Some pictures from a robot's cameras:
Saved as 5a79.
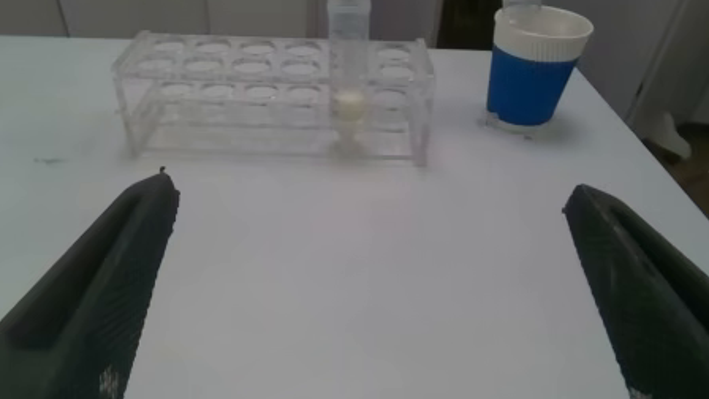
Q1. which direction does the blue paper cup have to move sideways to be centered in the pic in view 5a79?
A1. left

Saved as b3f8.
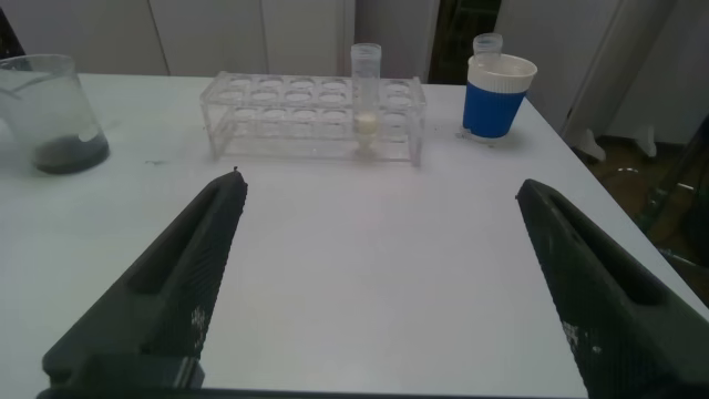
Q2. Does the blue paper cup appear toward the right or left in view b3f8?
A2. right

